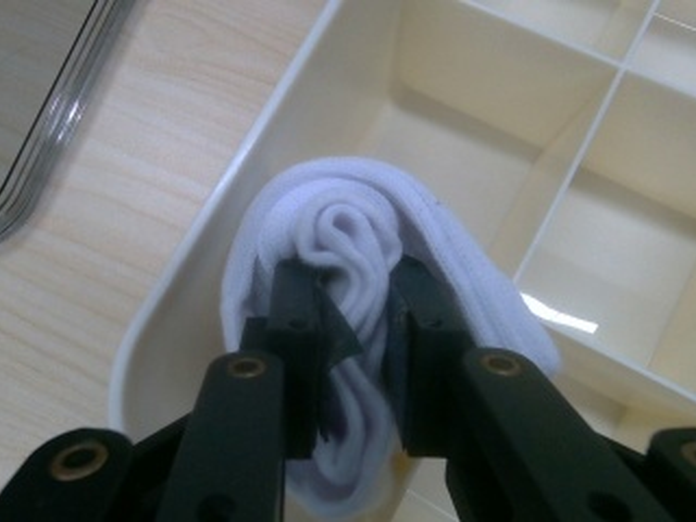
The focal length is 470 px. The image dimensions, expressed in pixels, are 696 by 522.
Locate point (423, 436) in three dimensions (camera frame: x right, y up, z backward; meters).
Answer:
(0.012, -0.029, -0.080)

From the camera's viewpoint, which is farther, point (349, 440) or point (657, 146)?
point (657, 146)

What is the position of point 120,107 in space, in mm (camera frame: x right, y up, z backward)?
(-87, 59, -173)

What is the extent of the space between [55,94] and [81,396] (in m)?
0.116

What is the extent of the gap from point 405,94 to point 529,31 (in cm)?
5.4

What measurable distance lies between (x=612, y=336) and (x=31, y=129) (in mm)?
220

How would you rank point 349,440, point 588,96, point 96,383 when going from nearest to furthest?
1. point 349,440
2. point 588,96
3. point 96,383

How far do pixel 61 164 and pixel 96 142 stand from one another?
0.016 meters

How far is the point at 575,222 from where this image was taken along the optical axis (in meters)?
0.165

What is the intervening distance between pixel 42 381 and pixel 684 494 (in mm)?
179

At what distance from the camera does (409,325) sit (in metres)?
0.081

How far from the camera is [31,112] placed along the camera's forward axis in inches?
6.79

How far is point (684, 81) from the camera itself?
171 mm

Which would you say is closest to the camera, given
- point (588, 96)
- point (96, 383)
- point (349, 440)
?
point (349, 440)

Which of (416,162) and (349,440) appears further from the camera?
(416,162)

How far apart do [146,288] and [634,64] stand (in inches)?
7.39

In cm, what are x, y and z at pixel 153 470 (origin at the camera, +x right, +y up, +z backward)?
(-2.6, -2.8, -6.0)

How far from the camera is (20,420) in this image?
0.513 feet

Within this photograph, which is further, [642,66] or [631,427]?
[642,66]

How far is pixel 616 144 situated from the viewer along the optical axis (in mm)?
149

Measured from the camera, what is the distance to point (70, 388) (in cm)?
15.8

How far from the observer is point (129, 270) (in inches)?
6.45

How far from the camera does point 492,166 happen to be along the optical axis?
168 millimetres
